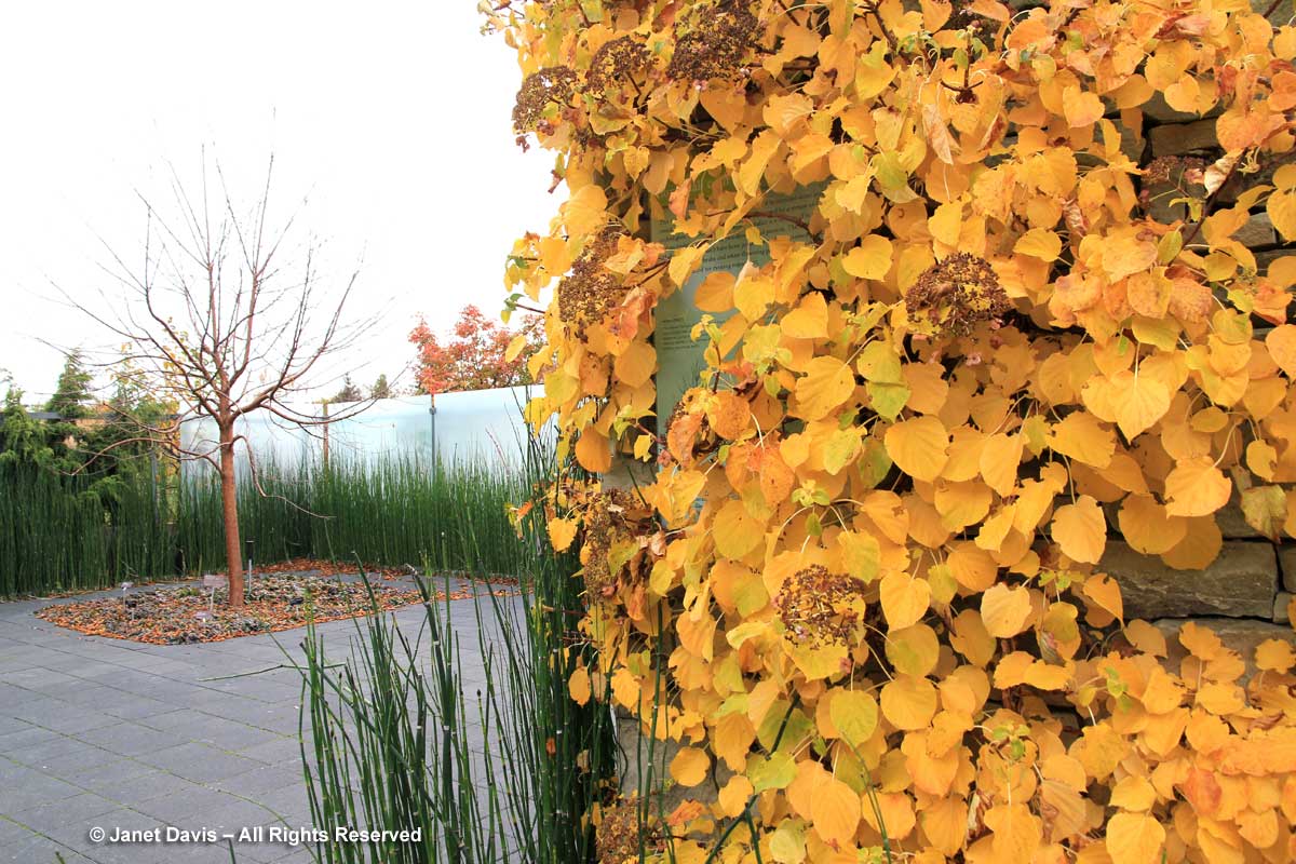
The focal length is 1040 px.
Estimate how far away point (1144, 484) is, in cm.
122.4
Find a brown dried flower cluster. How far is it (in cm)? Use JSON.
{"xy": [607, 532], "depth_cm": 148.3}
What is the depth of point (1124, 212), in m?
1.26
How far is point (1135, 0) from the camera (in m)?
1.24
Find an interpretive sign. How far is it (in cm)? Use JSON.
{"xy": [717, 257], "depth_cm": 151.4}
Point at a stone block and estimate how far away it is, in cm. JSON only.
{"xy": [1197, 586], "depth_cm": 126.8}
